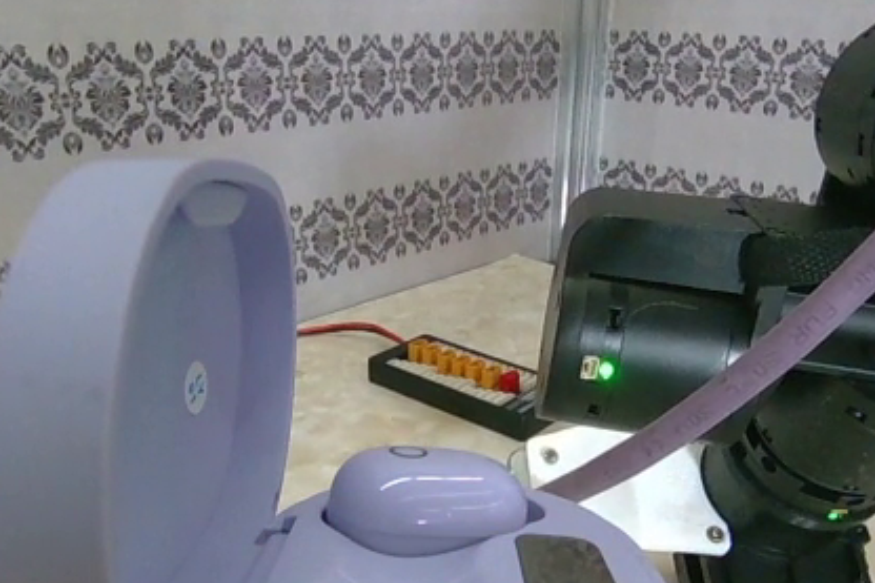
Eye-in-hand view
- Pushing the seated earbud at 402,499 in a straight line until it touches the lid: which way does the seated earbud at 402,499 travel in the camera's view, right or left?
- left
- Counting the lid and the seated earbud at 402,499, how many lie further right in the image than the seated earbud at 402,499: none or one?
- none
